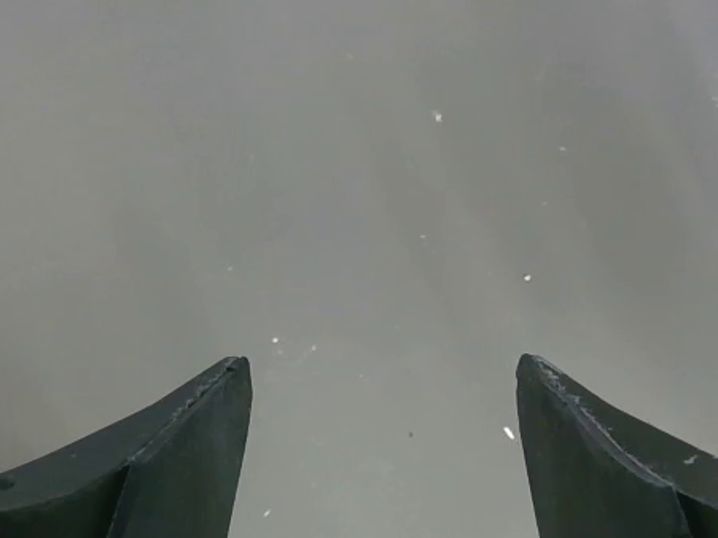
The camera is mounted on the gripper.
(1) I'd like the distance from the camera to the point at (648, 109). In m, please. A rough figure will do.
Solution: Approximately 0.38 metres.
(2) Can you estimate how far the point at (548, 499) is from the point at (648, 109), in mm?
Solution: That's roughly 326 millimetres.
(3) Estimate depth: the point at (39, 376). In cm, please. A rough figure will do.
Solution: The point at (39, 376) sits about 32 centimetres away.
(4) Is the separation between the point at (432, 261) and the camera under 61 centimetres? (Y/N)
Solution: Y
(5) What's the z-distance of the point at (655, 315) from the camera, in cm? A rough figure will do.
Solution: It's roughly 37 centimetres from the lens.
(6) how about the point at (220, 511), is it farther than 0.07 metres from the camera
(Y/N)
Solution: Y
